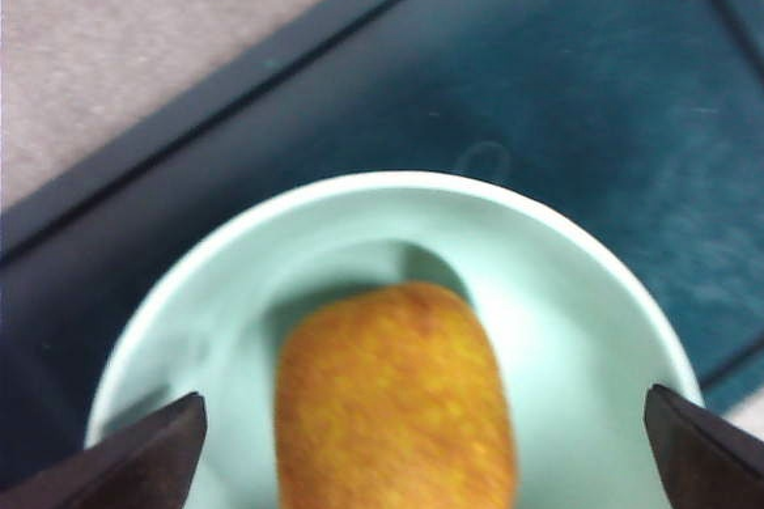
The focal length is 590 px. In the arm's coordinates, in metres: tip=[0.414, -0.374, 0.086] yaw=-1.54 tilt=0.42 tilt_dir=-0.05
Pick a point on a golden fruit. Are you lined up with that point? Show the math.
Golden fruit: at (394, 425)
Going straight down, the gripper lands at: (433, 402)
Gap right in the image ~ -0.008 m
Gap up in the image ~ -0.005 m
Image right, in the arm's axes = (cos(yaw), sin(yaw)) = (cos(-1.54), sin(-1.54)) = (0.031, -1.000)
Image up, in the arm's axes = (-sin(yaw), cos(yaw)) = (1.000, 0.031)
Move = gap right * image right + gap up * image up = -0.008 * (0.031, -1.000) + (-0.005) * (1.000, 0.031) = (-0.005, 0.008) m
Target = tip + move = (0.414, -0.374) + (-0.005, 0.008) = (0.409, -0.366) m
Distance to move = sqrt((-0.005)**2 + 0.008**2) = 0.009 m
Lined up (within 0.02 m)? 0.009 < 0.02, so yes
